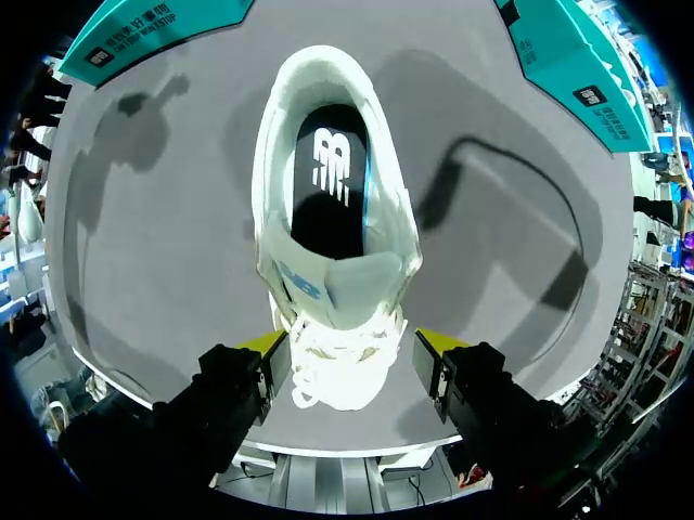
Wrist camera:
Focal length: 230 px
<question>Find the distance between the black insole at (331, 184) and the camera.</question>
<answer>about 165 millimeters</answer>
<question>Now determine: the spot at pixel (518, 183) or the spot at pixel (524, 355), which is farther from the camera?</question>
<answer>the spot at pixel (524, 355)</answer>
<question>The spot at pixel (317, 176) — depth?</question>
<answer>about 165 millimeters</answer>
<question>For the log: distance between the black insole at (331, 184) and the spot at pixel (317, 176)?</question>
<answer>about 13 millimeters</answer>
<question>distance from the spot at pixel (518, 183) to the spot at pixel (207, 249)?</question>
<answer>about 361 millimeters</answer>
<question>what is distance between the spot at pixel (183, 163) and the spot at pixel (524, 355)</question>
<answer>about 537 millimeters</answer>
